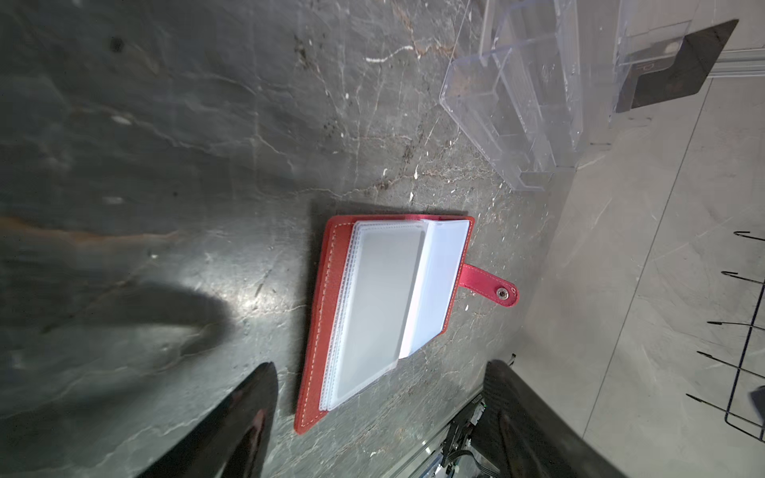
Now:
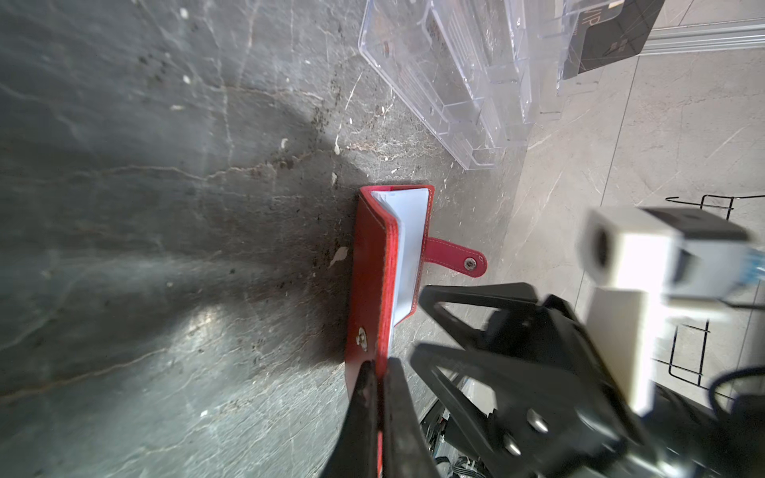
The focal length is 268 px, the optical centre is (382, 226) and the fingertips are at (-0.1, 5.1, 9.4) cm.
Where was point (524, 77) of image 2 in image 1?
[576, 113]
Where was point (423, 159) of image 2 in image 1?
[477, 181]
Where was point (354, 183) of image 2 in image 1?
[424, 201]
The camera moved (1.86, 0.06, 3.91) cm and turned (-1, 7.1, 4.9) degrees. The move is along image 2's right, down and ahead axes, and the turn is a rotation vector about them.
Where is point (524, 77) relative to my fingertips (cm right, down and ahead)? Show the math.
Same point in image 1: (576, 113)
Lens distortion: small
Without the rotation = (576, 113) rotated by (1, -7.1, -4.9) degrees = (521, 102)
Shift in y = 102 - 77 = 25 px
Pixels from centre = 102 - 226 = -124 px
Depth = (focal length * move down - pixels from centre * move ahead) / shift = (268 * 0.06 - (-124) * 3.91) / 25 = (16.08 - (-484.84)) / 25 = 500.92 / 25 = 20.0 cm
Right of the camera ≈ 10.7 cm
Down from the camera ≈ -10.4 cm
From the fingertips = (right, down, depth) - fingertips = (10.7, -10.4, 20.0) - (-0.1, 5.1, 9.4) = (10.8, -15.5, 10.6) cm
Between the fingers? no
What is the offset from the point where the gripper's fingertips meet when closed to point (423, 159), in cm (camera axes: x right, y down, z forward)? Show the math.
Same point in image 1: (477, 181)
Lens distortion: small
Without the rotation = (477, 181) rotated by (1, -7.1, -4.9) degrees = (437, 171)
Shift in x = 437 - 423 = 14 px
Pixels from centre = 437 - 382 = 55 px
Depth = (focal length * move right - pixels from centre * move ahead) / shift = (268 * 1.86 - 55 * 3.91) / 14 = (498.48 - 215.05) / 14 = 283.43 / 14 = 20.2 cm
Right of the camera ≈ 3.1 cm
Down from the camera ≈ -4.8 cm
From the fingertips = (right, down, depth) - fingertips = (3.1, -4.8, 20.2) - (-0.1, 5.1, 9.4) = (3.2, -9.9, 10.8) cm
Between the fingers? no
